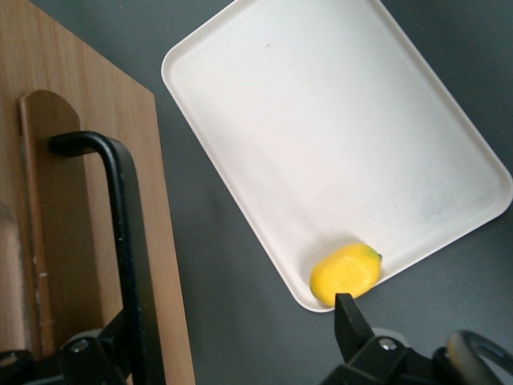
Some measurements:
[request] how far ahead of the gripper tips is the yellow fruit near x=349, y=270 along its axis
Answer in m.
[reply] 0.159 m
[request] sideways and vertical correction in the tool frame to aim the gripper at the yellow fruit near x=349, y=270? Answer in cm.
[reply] 10.1 cm right, 4.8 cm down
